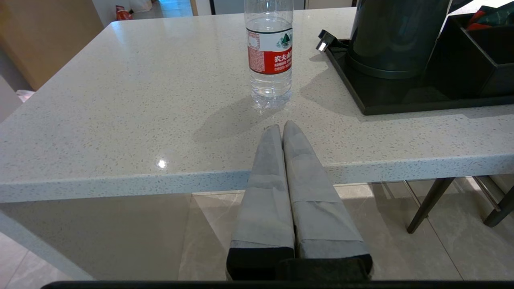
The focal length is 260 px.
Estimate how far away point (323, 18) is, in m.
0.686
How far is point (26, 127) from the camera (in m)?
0.406
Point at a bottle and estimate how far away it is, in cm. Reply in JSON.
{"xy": [268, 13], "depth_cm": 31.9}
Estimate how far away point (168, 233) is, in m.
1.016
